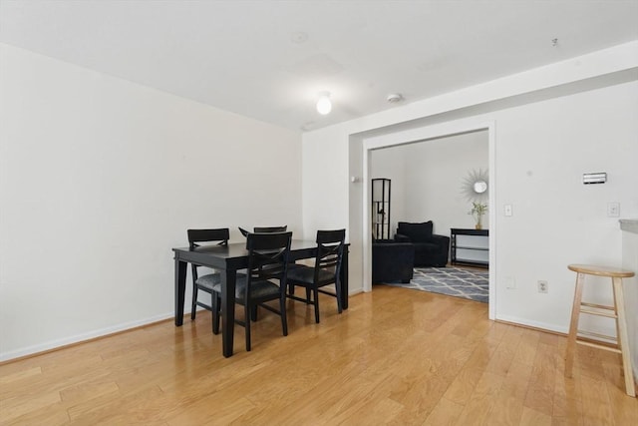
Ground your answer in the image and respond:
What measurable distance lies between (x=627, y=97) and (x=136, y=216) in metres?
4.28

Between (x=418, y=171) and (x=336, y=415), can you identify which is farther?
(x=418, y=171)

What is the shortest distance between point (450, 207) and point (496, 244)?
3796 mm

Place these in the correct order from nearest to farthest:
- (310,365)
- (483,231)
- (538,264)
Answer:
(310,365)
(538,264)
(483,231)

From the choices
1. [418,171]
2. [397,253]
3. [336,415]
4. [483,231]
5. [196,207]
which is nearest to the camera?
[336,415]

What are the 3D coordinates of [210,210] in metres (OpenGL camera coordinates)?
(-1.23, 0.03, -3.35)

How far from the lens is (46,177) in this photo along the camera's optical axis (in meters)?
2.32

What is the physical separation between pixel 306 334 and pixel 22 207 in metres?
2.43

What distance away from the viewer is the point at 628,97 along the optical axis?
2303 mm

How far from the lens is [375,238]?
5.93 meters

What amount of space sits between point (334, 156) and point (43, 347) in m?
3.46

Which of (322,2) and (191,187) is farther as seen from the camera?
(191,187)

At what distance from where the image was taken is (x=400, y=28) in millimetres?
1957

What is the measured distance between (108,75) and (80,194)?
1.08 meters

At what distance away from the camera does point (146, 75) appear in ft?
8.61

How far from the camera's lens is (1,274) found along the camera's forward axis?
2.13m

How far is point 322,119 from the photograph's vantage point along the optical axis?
150 inches

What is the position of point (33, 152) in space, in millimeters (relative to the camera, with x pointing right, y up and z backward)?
(-2199, 468, -2264)

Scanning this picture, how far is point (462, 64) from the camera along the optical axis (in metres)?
2.41

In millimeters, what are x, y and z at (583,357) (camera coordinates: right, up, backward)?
(1966, -1074, -2184)

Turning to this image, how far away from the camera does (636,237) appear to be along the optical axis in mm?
1909

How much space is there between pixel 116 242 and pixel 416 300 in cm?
327

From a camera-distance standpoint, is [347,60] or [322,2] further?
[347,60]
